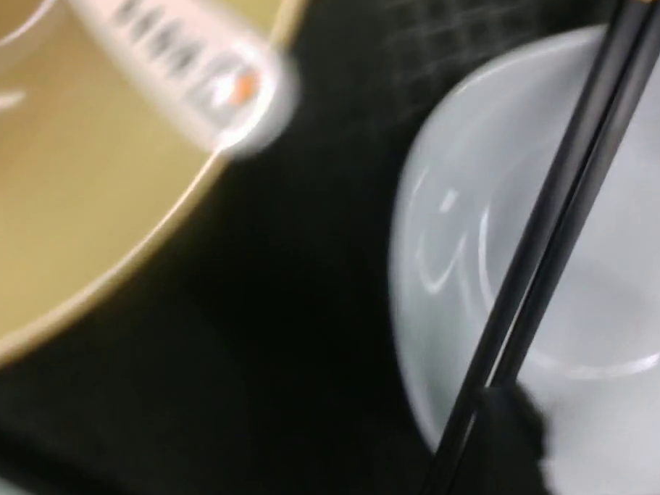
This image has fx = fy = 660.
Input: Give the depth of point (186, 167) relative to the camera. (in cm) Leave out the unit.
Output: 13.8
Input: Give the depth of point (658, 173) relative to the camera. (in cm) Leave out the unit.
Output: 19.4
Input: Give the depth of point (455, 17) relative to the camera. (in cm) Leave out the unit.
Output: 20.1
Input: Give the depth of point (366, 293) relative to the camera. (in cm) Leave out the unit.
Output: 21.3
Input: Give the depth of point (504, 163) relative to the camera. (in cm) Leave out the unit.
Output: 19.2
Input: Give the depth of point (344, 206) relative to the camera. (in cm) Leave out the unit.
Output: 21.0
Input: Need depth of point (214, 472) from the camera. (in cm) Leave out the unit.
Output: 22.5
